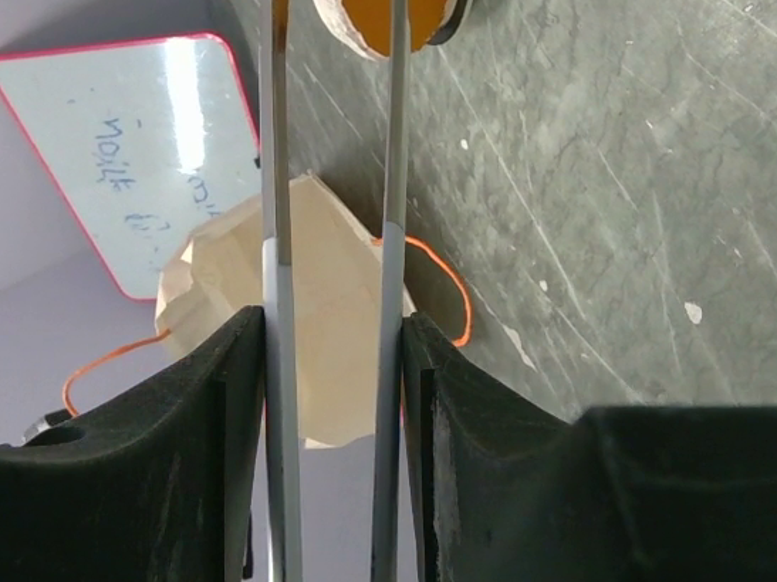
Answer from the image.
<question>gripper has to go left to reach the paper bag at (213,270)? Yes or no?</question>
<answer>yes</answer>
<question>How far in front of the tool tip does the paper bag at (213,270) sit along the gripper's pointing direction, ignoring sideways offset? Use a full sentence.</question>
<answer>Moving straight along its axis, the tool tip reaches the level of the paper bag at (213,270) after 201 millimeters.</answer>
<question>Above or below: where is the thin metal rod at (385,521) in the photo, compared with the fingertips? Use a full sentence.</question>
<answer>In the photo, the thin metal rod at (385,521) is below the fingertips.</answer>
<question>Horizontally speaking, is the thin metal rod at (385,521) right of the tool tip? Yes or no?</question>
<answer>yes</answer>
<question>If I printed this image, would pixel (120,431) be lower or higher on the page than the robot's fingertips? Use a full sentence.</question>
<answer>Pixel (120,431) is lower in the image.</answer>
